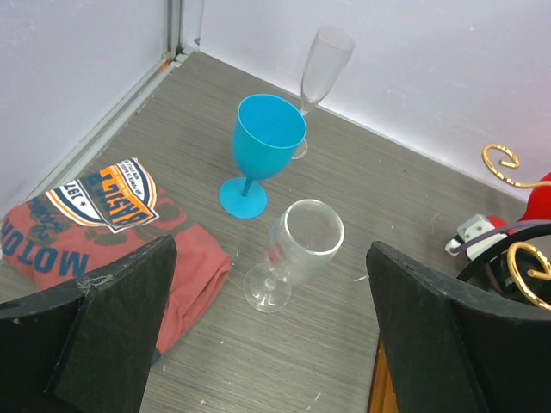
> Which is nearer in depth, the spot at column 38, row 16 or the spot at column 452, row 247?
The spot at column 38, row 16
> Of the spot at column 152, row 257 and the spot at column 272, row 218, which sits deeper in the scene?
The spot at column 272, row 218
> Estimate how far from the lens the spot at column 263, row 330 is. [inches]
16.7 in
> i need the depth for the spot at column 405, row 401
[inches]
4.2 in
> Quick one: depth of the spot at column 314, row 76 (inches)?
18.2 in
> In three-dimensional space, how far apart are the spot at column 152, row 257 and the spot at column 452, row 247 (inches)?
19.3 in
> Give the 3D distance separating the spot at column 314, row 76 and the spot at column 38, row 16. [inches]
13.1 in
> Compute the norm of the vector from the spot at column 263, row 330 to the spot at column 405, row 401. [inches]
13.2 in
